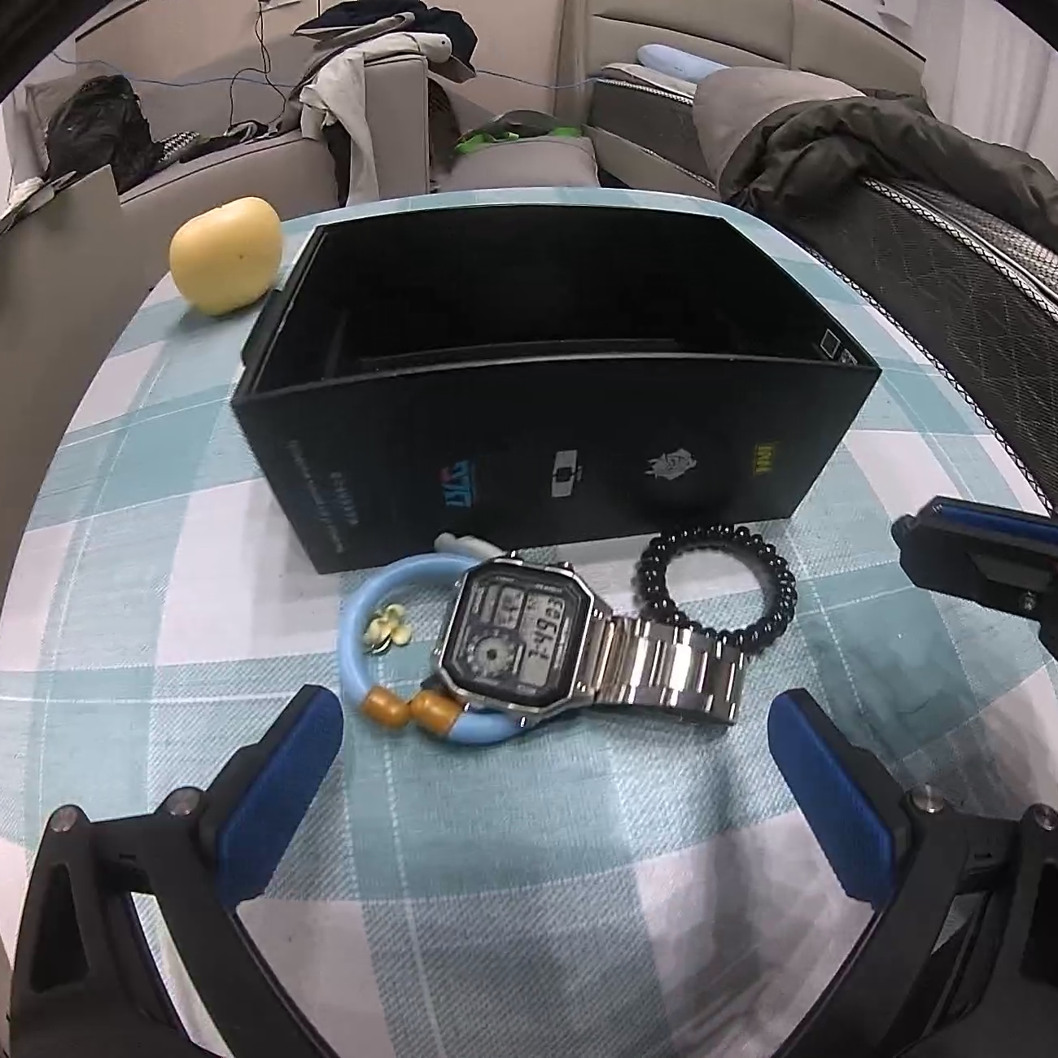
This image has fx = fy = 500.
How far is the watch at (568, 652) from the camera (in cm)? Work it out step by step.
Physical span ≈ 7.8 cm
Endpoints: (451, 612), (736, 711)
Span in pixels = √((736 − 451)² + (711 − 612)²) = 302 px
Distance = focal length × physical span / span in pixels = 500 × 7.8 / 302 = 12.9 cm
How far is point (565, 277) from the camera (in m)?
0.195
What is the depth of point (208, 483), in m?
0.168
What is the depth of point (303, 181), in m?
0.840
